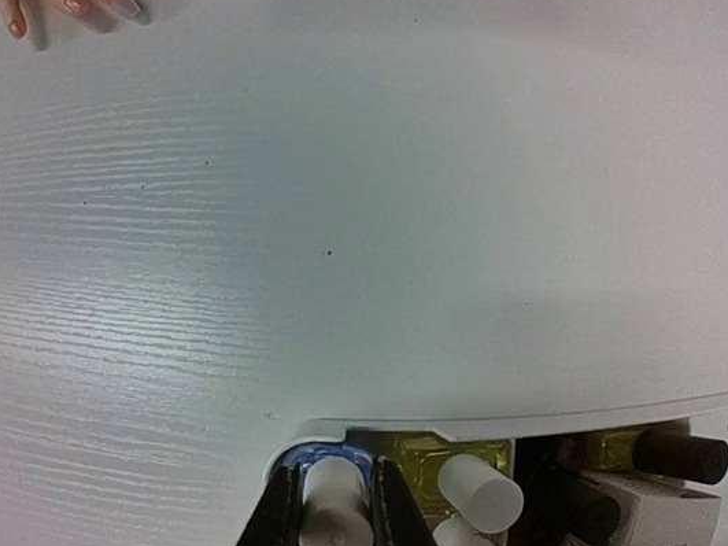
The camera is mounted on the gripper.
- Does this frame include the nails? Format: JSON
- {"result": true}
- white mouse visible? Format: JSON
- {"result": false}
